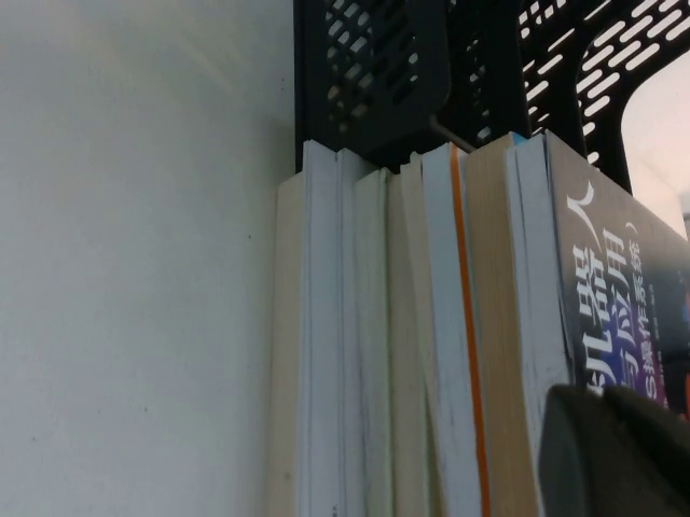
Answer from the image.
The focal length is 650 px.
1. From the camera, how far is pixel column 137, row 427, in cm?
The camera is 25 cm from pixel column 137, row 427.
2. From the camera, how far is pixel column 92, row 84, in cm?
The camera is 28 cm from pixel column 92, row 84.
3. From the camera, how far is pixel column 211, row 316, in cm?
The camera is 29 cm from pixel column 211, row 316.
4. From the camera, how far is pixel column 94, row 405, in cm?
The camera is 24 cm from pixel column 94, row 405.
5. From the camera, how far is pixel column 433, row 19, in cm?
The camera is 32 cm from pixel column 433, row 19.
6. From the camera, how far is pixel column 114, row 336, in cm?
The camera is 26 cm from pixel column 114, row 336.
